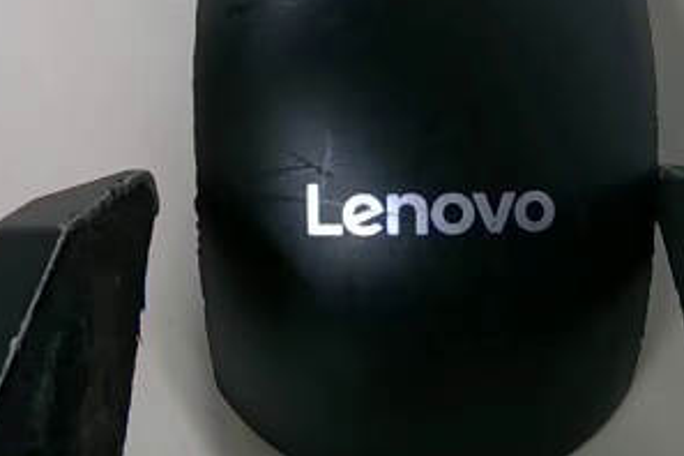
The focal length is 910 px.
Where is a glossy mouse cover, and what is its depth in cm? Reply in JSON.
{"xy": [424, 67], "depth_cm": 9.7}
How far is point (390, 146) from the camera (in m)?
0.094
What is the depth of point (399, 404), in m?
0.094
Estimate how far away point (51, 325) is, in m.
0.067
